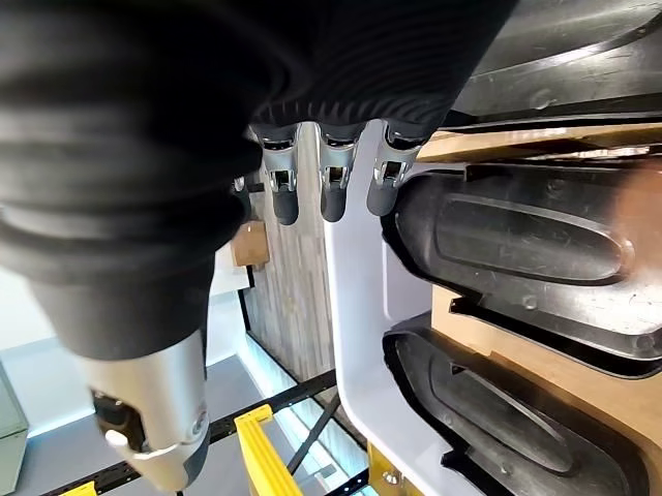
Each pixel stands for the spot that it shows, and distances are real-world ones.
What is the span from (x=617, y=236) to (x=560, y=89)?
0.126 m

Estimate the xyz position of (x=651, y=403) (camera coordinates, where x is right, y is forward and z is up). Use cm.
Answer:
(28.9, 27.5, -12.0)

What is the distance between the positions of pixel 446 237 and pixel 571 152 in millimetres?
142

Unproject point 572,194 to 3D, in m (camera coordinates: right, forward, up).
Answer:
(0.223, 0.284, 0.060)

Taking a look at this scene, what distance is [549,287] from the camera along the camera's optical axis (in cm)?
31.1

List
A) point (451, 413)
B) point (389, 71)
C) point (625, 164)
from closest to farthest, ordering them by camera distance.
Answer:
1. point (389, 71)
2. point (625, 164)
3. point (451, 413)

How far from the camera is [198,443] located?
0.079 meters

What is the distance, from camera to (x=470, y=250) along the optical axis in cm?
36.7

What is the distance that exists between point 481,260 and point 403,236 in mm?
107

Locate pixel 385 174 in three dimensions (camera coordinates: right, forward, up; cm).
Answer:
(3.2, 15.0, 4.1)

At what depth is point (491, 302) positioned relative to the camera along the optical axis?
361 millimetres

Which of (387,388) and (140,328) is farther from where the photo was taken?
(387,388)

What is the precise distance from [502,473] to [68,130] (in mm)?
484

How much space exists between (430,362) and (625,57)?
1.165 ft

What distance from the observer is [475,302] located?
0.377m

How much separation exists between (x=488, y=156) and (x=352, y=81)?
0.320m

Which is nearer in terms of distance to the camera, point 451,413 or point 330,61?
point 330,61

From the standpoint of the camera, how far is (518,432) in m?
0.350

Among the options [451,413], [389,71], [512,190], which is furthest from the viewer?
[451,413]

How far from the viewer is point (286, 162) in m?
0.149

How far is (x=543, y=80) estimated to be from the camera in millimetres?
255

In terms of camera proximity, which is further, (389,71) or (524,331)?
(524,331)

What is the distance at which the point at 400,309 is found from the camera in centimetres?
53.5
